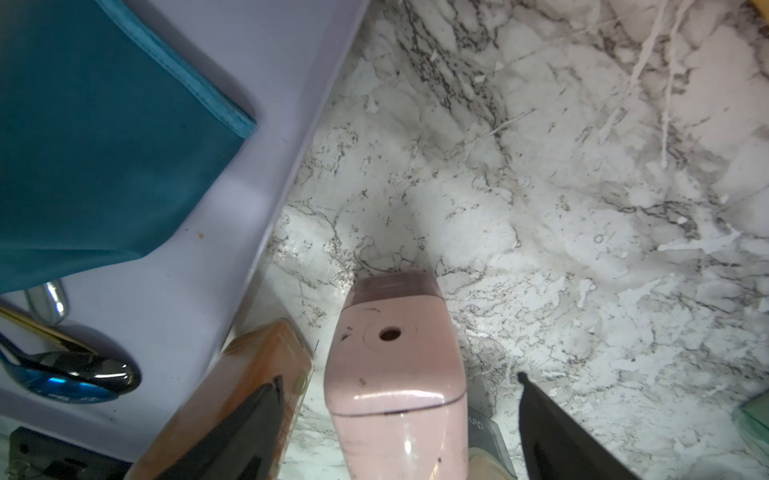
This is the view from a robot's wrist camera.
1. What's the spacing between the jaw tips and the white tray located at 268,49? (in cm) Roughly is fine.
15 centimeters
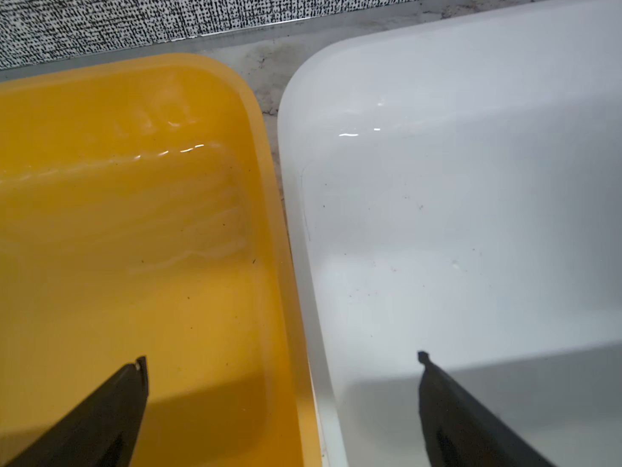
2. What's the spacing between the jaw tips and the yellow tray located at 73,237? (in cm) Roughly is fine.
18 centimeters
